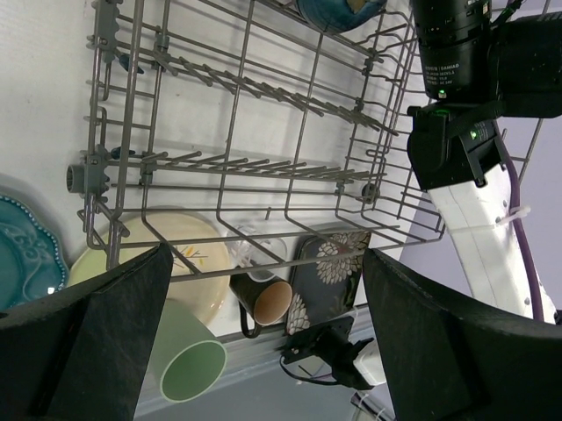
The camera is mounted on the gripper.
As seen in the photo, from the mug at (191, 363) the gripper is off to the right.
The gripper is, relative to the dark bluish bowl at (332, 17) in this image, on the left.
